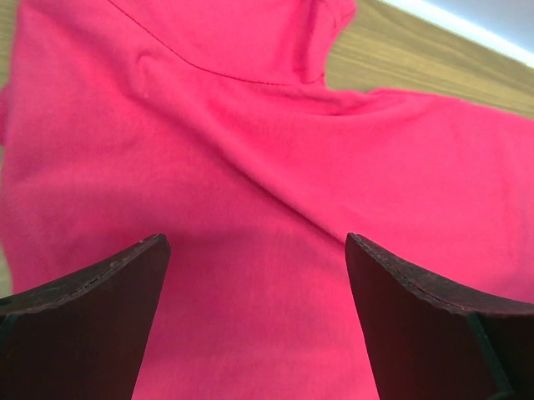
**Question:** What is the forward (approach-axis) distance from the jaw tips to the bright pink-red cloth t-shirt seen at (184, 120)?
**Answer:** I'd say 0.079 metres.

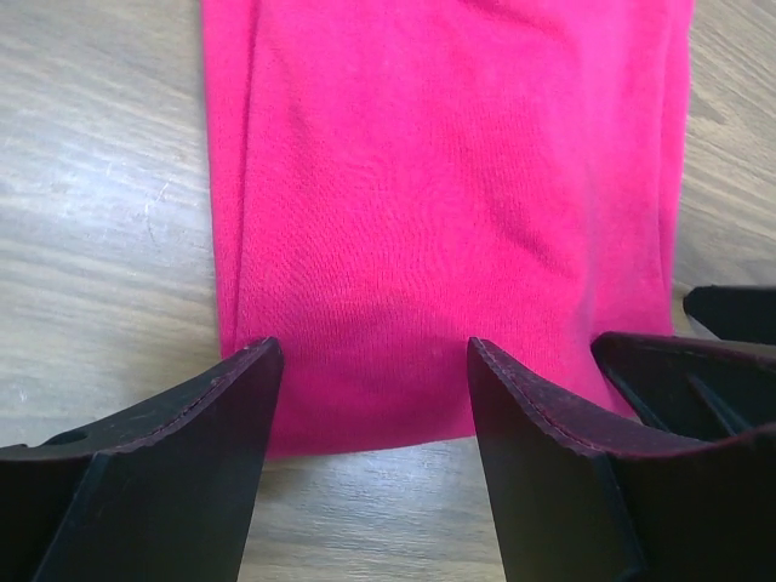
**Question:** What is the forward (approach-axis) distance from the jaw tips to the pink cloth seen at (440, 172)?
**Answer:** I'd say 0.055 metres.

